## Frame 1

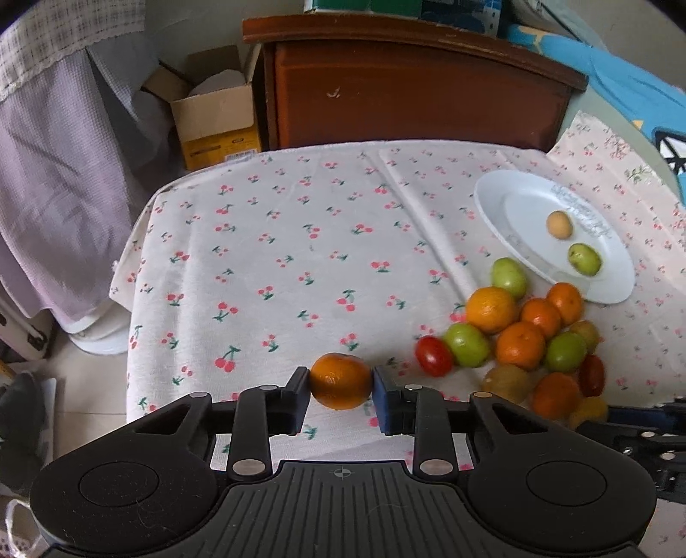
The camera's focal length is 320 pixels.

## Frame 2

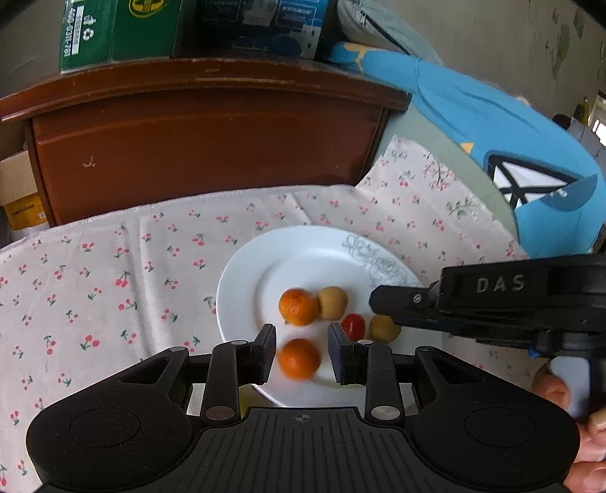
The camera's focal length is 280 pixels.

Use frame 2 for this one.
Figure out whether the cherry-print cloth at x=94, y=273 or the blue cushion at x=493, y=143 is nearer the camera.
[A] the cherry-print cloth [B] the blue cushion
A
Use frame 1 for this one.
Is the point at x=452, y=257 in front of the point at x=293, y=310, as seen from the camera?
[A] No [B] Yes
A
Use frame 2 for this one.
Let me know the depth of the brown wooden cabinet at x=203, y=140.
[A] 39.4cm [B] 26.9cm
B
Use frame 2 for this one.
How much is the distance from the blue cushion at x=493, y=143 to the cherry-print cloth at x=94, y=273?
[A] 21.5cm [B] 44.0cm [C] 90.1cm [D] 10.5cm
B
